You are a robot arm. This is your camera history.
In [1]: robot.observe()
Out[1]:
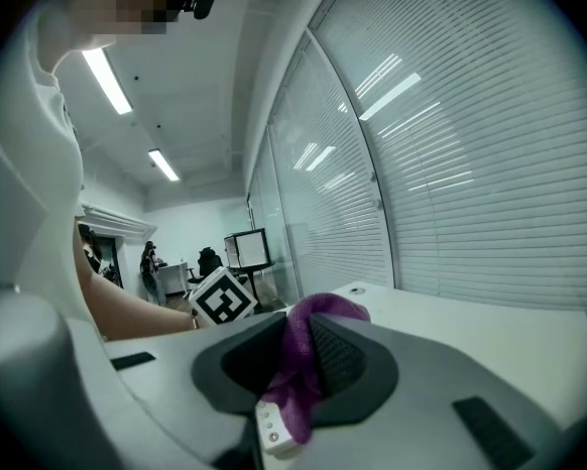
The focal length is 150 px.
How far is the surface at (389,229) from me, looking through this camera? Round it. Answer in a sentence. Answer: The distance from the camera to the surface at (389,229) comes out to 0.5 meters.
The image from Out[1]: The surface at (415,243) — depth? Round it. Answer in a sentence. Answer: Looking through the camera, the surface at (415,243) is about 0.4 meters away.
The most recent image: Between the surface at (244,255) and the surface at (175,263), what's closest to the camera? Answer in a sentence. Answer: Between the surface at (175,263) and the surface at (244,255), the nearer to the camera turns out to be the surface at (244,255).
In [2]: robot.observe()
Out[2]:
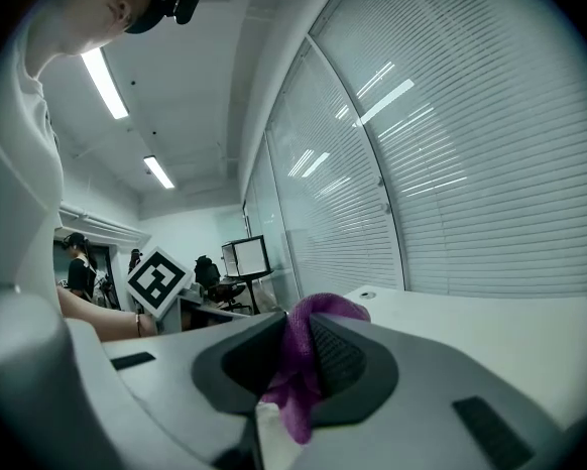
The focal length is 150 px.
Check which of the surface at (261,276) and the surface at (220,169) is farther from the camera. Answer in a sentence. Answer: In this photo, of the surface at (261,276) and the surface at (220,169), the more distant one is the surface at (220,169).
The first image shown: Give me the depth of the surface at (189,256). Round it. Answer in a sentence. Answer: The z-distance from the camera to the surface at (189,256) is 3.8 meters.
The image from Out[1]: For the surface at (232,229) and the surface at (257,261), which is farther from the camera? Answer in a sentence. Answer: Of the surface at (232,229) and the surface at (257,261), the one with the larger depth is the surface at (232,229).
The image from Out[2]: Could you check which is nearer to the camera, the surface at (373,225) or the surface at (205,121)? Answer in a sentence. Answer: Checking the surface at (373,225) against the surface at (205,121), the one with less depth is the surface at (373,225).
